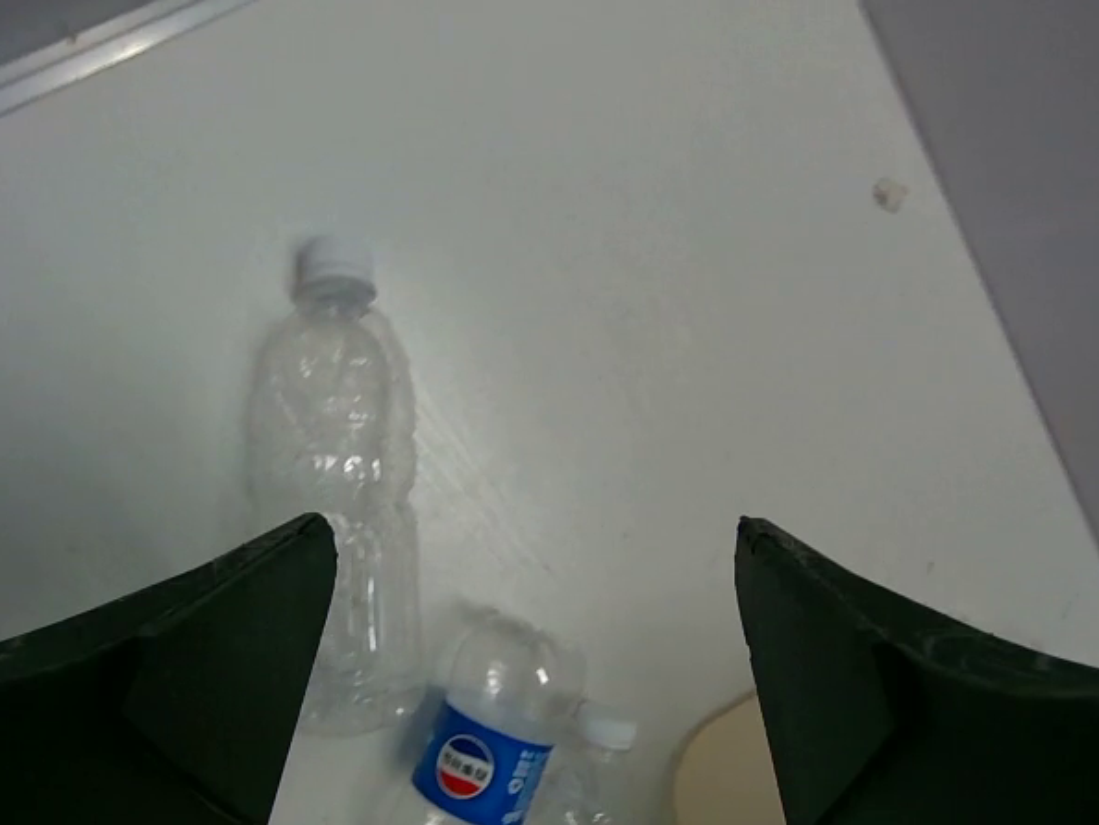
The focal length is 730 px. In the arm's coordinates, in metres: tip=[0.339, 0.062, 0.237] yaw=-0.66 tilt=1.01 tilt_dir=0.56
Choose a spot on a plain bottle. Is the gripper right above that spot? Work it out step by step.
Plain bottle: at (341, 500)
Going straight down, the gripper lands at: (327, 499)
Offset right in the image ~ 0.006 m
Offset up in the image ~ -0.001 m
Image right, in the arm's axes = (cos(yaw), sin(yaw)) = (cos(-0.66), sin(-0.66)) = (0.790, -0.613)
Image up, in the arm's axes = (-sin(yaw), cos(yaw)) = (0.613, 0.790)
Move = offset right * image right + offset up * image up = 0.006 * (0.790, -0.613) + (-0.001) * (0.613, 0.790) = (0.004, -0.004) m
New position = tip + move = (0.339, 0.062) + (0.004, -0.004) = (0.343, 0.058) m
Distance to move = sqrt(0.004**2 + (-0.004)**2) = 0.006 m
Lined up (within 0.02 m)? 0.006 < 0.02, so yes
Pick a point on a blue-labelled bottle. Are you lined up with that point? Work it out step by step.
Blue-labelled bottle: at (483, 759)
Going straight down, the gripper lands at: (327, 499)
Offset right in the image ~ 0.058 m
Offset up in the image ~ -0.113 m
Image right, in the arm's axes = (cos(yaw), sin(yaw)) = (cos(-0.66), sin(-0.66)) = (0.790, -0.613)
Image up, in the arm's axes = (-sin(yaw), cos(yaw)) = (0.613, 0.790)
Move = offset right * image right + offset up * image up = 0.058 * (0.790, -0.613) + (-0.113) * (0.613, 0.790) = (-0.023, -0.125) m
New position = tip + move = (0.339, 0.062) + (-0.023, -0.125) = (0.316, -0.063) m
Distance to move = sqrt((-0.023)**2 + (-0.125)**2) = 0.127 m
Lined up (within 0.02 m)? 0.127 >= 0.02, so no
